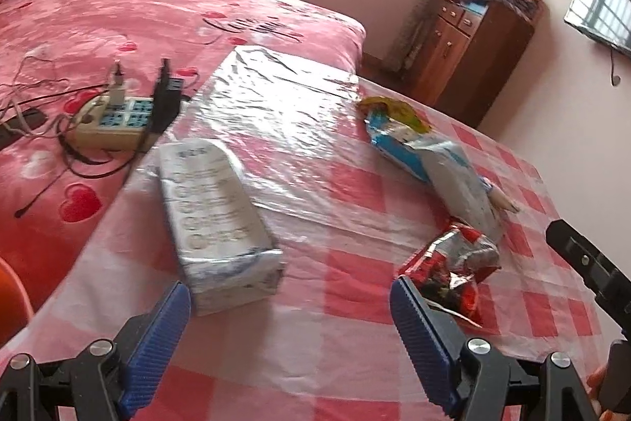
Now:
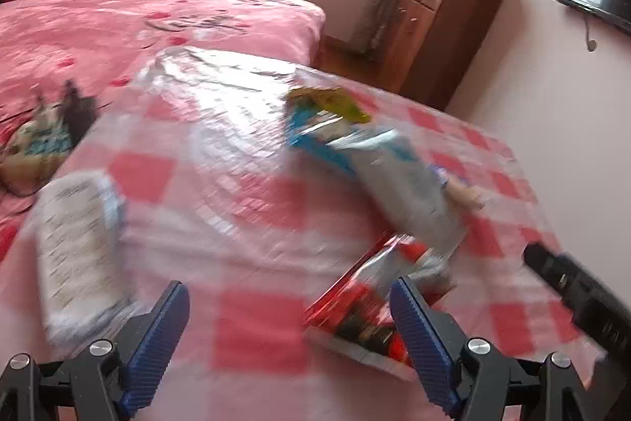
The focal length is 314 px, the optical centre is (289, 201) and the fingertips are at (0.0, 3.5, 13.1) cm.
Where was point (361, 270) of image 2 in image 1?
[434, 245]
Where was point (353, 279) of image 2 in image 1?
[430, 251]
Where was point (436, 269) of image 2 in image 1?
[492, 247]
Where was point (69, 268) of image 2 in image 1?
[202, 217]
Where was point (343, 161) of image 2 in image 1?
[416, 160]
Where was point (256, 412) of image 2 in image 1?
[360, 353]
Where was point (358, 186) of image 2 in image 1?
[424, 182]
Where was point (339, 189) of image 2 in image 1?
[408, 183]
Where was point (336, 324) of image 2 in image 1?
[421, 283]
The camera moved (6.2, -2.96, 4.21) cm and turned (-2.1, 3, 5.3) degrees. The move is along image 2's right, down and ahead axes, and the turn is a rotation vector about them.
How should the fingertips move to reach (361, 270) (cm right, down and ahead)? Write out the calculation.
Same point in image 1: (434, 245)
Lens distortion: too large to triangulate
Depth ≈ 19.9 cm
Right of the camera ≈ 4.7 cm
Down from the camera ≈ 4.5 cm
Offset = (right, down, depth) − fingertips = (4.7, 4.5, 19.9) − (0.0, 3.5, 13.1) = (4.7, 1.0, 6.8) cm
Between the fingers? no
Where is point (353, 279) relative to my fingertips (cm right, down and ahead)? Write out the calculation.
Same point in image 1: (430, 251)
Lens distortion: too large to triangulate
Depth ≈ 19.4 cm
Right of the camera ≈ 4.1 cm
Down from the camera ≈ 5.0 cm
Offset = (right, down, depth) − fingertips = (4.1, 5.0, 19.4) − (0.0, 3.5, 13.1) = (4.1, 1.5, 6.3) cm
Between the fingers? no
